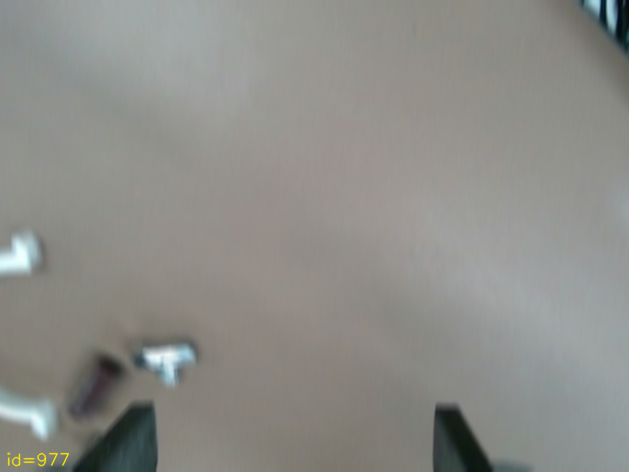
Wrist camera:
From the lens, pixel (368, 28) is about 43.0 centimetres away.
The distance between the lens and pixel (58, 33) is 41.8 centimetres.
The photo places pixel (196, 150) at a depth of 44.2 centimetres.
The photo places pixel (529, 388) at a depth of 50.4 centimetres.
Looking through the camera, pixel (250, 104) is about 43.7 centimetres away.
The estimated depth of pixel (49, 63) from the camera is 42.2 centimetres.
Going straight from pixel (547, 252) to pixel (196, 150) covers 36.2 centimetres.
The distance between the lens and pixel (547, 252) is 47.7 centimetres.
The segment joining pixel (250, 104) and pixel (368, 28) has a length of 12.6 centimetres.
